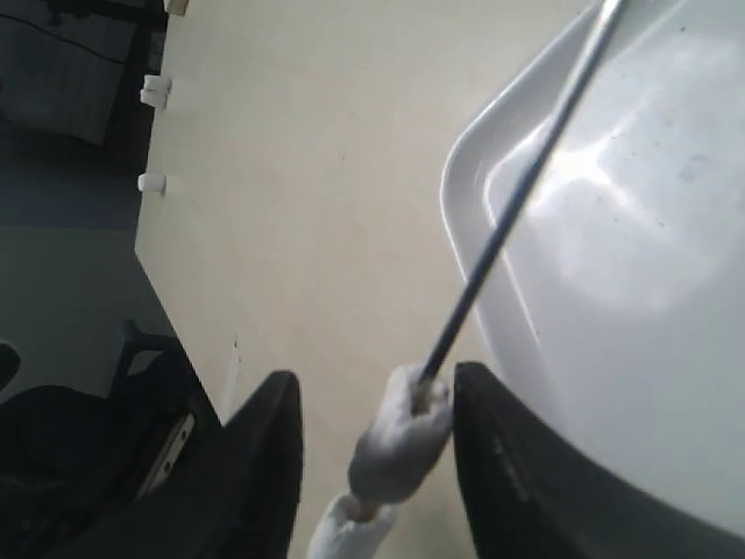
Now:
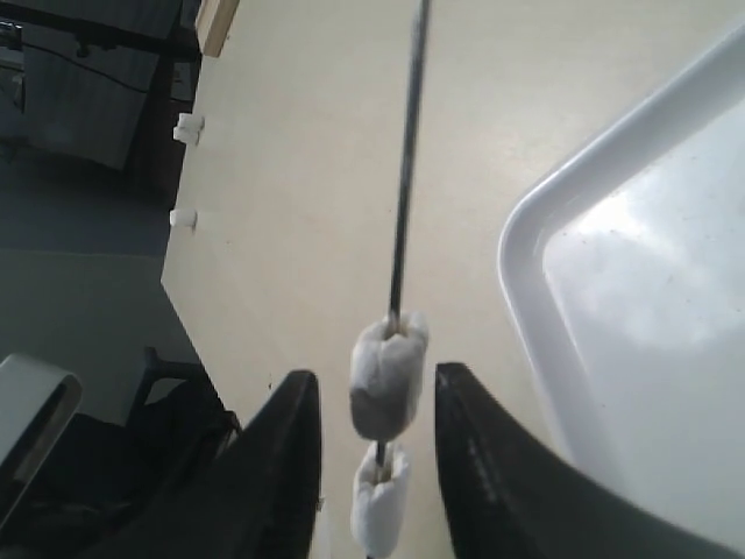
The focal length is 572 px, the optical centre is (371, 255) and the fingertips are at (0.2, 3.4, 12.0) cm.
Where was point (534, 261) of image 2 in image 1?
[474, 193]
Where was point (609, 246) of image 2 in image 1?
[543, 172]
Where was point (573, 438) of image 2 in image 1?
[509, 365]
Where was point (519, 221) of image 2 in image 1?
[460, 154]
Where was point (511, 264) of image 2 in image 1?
[453, 201]
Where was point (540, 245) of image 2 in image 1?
[480, 176]
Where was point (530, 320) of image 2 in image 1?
[470, 256]
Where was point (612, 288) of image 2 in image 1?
[547, 213]
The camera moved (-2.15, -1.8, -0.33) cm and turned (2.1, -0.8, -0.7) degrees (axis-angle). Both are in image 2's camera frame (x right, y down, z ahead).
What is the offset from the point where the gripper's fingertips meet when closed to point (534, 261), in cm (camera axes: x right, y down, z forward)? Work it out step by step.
Match in image 1: (474, 193)
Lens distortion: small
Corrected for the turn = (474, 193) rotated by (-2.1, 0.8, 0.7) degrees = (483, 215)
Disparity in x = 483 − 534 = -51 px
Pixels from centre = 483 − 371 = 112 px
Depth = (focal length × move right − pixels from centre × move ahead) / disparity = (572 × (-2.15) − 112 × (-0.33)) / (-51) = (-1229.8 − (-36.96)) / (-51) = -1192.84 / (-51) = 23.4 cm
Right of the camera = (x − centre x) × depth / focal length = (534 − 371) × 23.4 / 572 = 6.7 cm
Down from the camera = (y − centre y) × depth / focal length = (261 − 255) × 23.4 / 572 = 0.2 cm
Offset = (right, down, depth) − fingertips = (6.7, 0.2, 23.4) − (0.2, 3.4, 12.0) = (6.5, -3.2, 11.4) cm
Would the fingertips close on that exact spot? no
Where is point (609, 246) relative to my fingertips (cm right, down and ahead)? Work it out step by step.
Match in image 1: (543, 172)
Lens distortion: small
Corrected for the turn = (543, 172) rotated by (-2.1, 0.8, 0.7) degrees = (552, 195)
Disparity in x = 552 − 609 = -57 px
Pixels from centre = 552 − 371 = 181 px
Depth = (focal length × move right − pixels from centre × move ahead) / disparity = (572 × (-2.15) − 181 × (-0.33)) / (-57) = (-1229.8 − (-59.73)) / (-57) = -1170.07 / (-57) = 20.5 cm
Right of the camera = (x − centre x) × depth / focal length = (609 − 371) × 20.5 / 572 = 8.5 cm
Down from the camera = (y − centre y) × depth / focal length = (246 − 255) × 20.5 / 572 = -0.3 cm
Offset = (right, down, depth) − fingertips = (8.5, -0.3, 20.5) − (0.2, 3.4, 12.0) = (8.3, -3.7, 8.5) cm
Would the fingertips close on that exact spot? no
